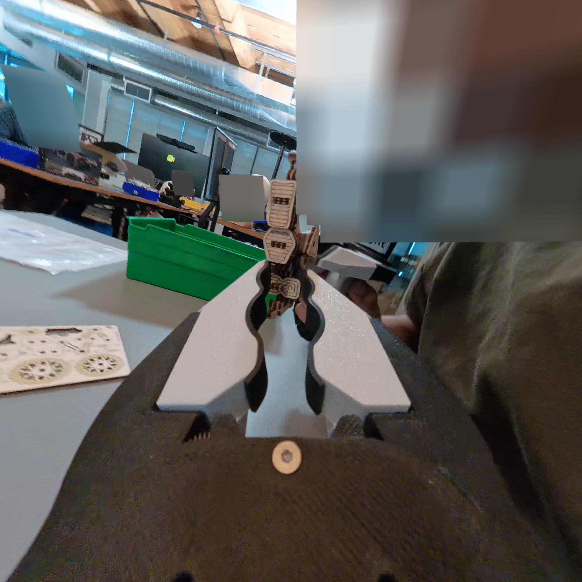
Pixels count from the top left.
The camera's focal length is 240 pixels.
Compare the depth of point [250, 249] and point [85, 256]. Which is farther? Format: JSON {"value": "point [250, 249]"}
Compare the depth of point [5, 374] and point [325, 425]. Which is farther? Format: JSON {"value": "point [325, 425]"}
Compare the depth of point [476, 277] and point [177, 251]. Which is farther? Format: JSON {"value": "point [177, 251]"}
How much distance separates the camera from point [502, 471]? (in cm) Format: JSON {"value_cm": 17.0}
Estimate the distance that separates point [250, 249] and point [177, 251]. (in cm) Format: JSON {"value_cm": 21.7}
